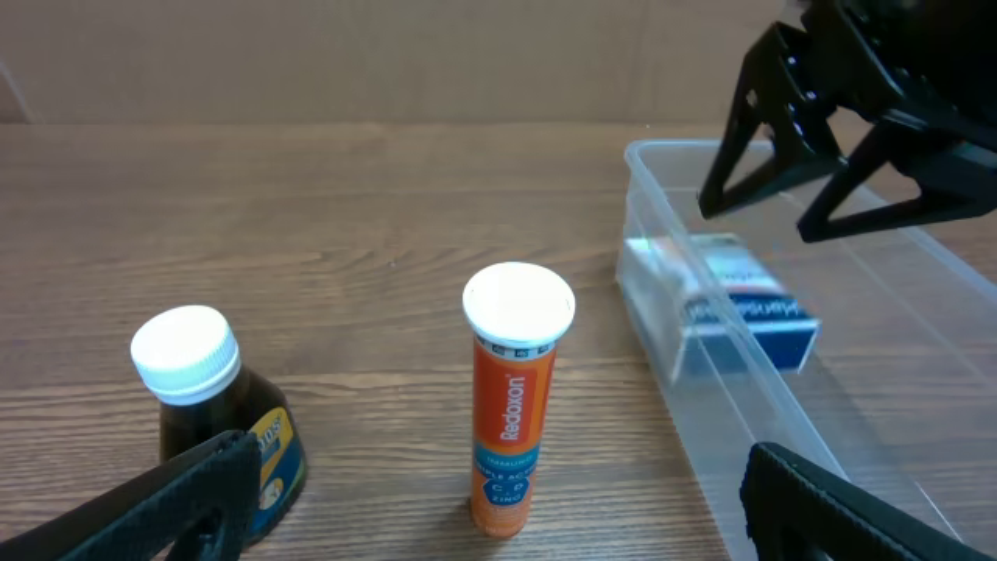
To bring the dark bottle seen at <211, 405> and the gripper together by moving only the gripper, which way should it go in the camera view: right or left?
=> left
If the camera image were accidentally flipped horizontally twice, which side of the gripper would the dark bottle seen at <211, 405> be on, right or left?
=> left
